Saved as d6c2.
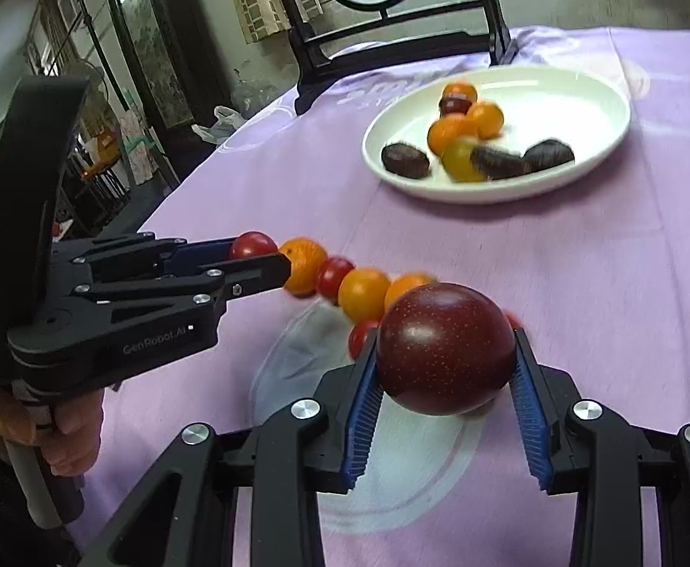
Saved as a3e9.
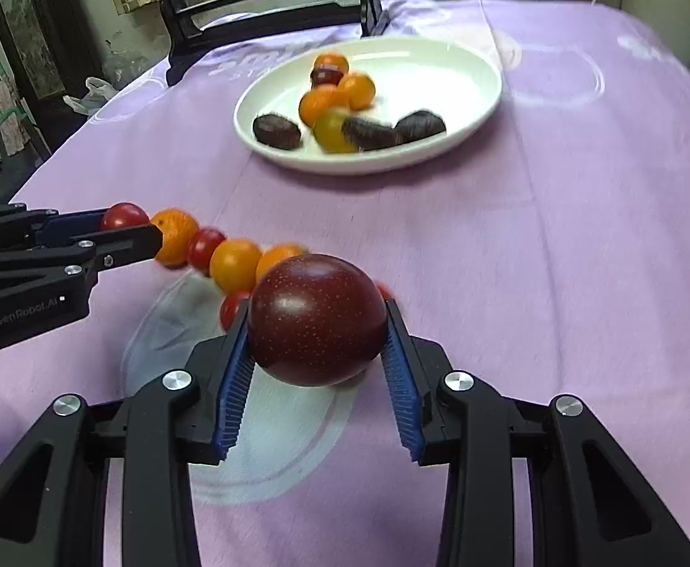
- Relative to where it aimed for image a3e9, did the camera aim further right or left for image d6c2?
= left
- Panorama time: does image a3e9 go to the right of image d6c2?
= yes
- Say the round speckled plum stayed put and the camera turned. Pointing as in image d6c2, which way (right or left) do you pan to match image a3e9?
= right
